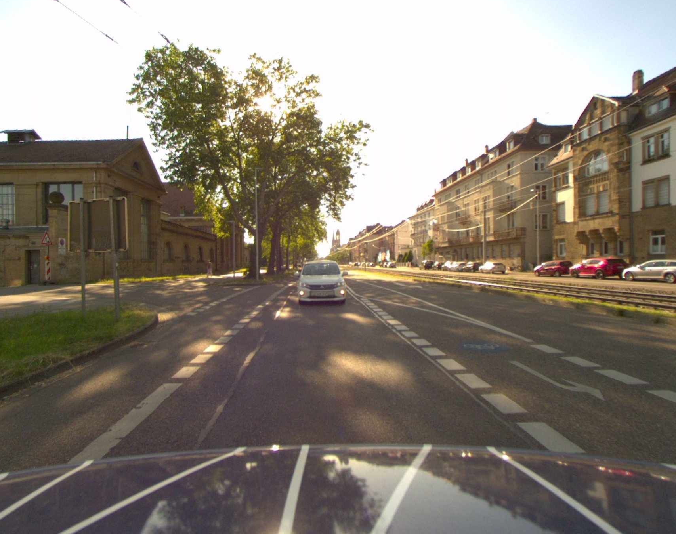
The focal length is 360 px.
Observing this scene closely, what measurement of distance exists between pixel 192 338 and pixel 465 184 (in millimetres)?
64047

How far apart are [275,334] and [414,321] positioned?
12.0 ft

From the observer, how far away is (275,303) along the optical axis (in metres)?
13.5

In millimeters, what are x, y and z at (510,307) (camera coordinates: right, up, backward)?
(5238, -1236, -11689)

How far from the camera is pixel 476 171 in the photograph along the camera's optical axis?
193 feet

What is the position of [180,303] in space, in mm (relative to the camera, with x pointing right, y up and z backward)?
(-5936, -1371, -13006)

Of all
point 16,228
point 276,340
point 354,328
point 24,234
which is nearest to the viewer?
point 276,340

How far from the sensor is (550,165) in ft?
137

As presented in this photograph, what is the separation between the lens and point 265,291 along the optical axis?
747 inches

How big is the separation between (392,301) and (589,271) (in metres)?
24.7

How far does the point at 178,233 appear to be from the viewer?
36.6 meters

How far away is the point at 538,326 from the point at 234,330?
23.0ft

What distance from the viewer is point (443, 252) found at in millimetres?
74855

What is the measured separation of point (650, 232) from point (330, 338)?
3405 centimetres

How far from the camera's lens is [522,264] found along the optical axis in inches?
1890

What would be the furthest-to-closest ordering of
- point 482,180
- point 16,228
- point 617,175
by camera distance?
1. point 482,180
2. point 617,175
3. point 16,228

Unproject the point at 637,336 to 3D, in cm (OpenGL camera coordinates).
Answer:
(562, -131, -741)

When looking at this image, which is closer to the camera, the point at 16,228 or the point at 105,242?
the point at 105,242

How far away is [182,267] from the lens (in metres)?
37.7

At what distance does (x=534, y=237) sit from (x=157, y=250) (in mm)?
44259

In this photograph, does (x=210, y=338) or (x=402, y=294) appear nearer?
(x=210, y=338)

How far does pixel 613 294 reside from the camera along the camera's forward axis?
18022mm

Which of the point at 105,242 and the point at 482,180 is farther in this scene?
the point at 482,180
